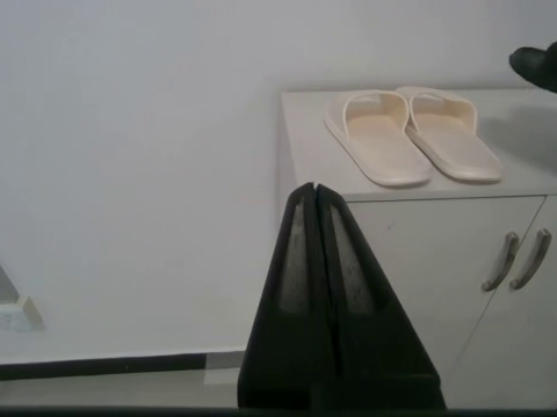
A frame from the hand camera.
Operator: Say the depth of the point at (x=159, y=88).
Robot: 469 millimeters
Operator: Which is the more distant of the point at (x=117, y=301) and the point at (x=363, y=153)?
Robot: the point at (x=117, y=301)
Operator: What's the depth to the point at (x=244, y=123)?
Robot: 503 millimeters
